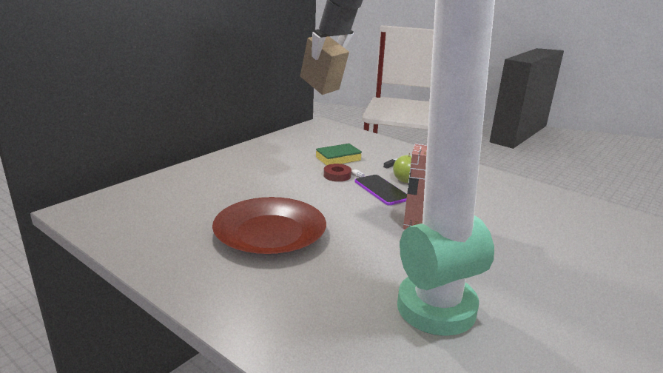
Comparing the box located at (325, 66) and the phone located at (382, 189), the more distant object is the phone.
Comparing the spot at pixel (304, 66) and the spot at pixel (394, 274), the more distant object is the spot at pixel (304, 66).
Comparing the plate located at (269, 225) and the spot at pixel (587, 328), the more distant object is the plate located at (269, 225).
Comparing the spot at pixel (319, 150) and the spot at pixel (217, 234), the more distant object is the spot at pixel (319, 150).
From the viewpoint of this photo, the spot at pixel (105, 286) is 131.4 cm away.
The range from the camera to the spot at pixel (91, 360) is 135.0 cm.
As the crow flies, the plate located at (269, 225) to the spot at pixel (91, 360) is 70.6 cm.
